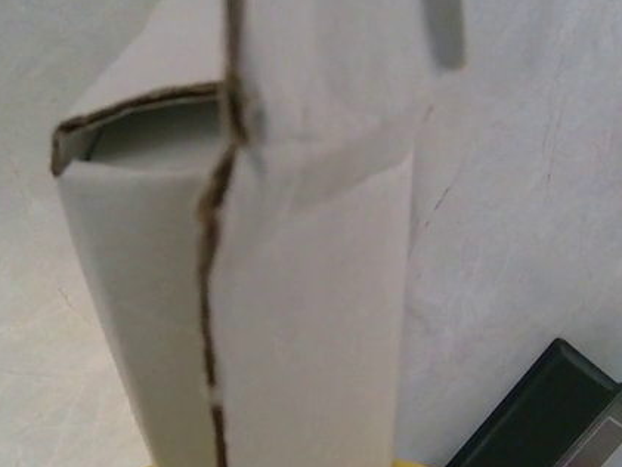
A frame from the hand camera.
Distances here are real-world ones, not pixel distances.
A straight line from the spot at pixel 516,157 to the spot at pixel 76,262 would be 17 centimetres long.
The distance from the camera to the spot at pixel 540,235 comes out to 27 centimetres.
The 3D distance between the spot at pixel 0,144 and the spot at pixel 540,235 comes to 23 centimetres.
